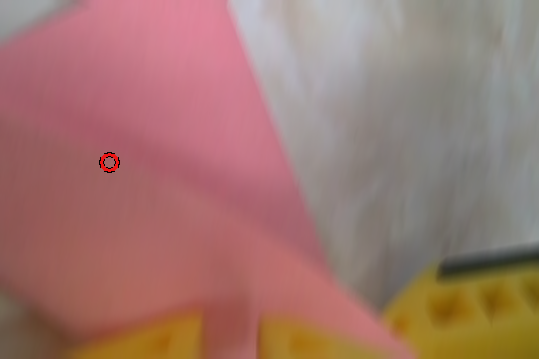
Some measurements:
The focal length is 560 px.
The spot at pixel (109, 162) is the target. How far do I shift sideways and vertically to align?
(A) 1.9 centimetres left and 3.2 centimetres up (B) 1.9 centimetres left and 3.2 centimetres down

(A) 1.9 centimetres left and 3.2 centimetres up

